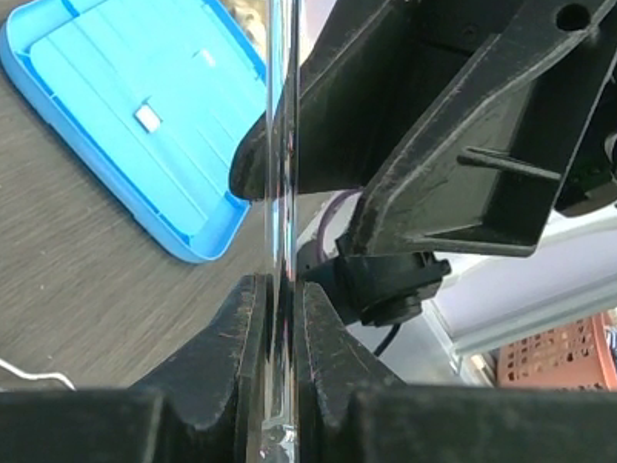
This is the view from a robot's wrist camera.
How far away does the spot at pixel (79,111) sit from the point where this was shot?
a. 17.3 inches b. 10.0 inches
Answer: a. 17.3 inches
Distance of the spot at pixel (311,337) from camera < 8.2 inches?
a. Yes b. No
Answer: a. Yes
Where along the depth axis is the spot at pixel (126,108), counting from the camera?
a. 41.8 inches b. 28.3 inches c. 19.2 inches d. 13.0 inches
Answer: c. 19.2 inches
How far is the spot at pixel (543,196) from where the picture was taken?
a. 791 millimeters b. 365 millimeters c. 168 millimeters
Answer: c. 168 millimeters
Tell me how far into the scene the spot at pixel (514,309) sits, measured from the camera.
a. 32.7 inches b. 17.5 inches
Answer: a. 32.7 inches
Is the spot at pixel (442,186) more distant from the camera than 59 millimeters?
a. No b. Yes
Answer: b. Yes
